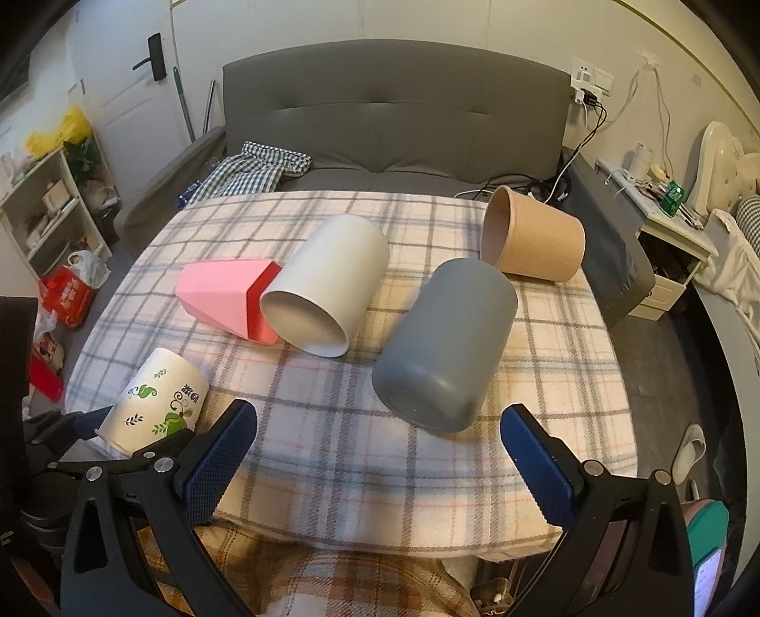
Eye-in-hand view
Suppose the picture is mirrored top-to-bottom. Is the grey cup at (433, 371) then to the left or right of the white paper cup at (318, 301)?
right
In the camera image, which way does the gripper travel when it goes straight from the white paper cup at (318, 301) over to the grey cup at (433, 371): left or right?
right
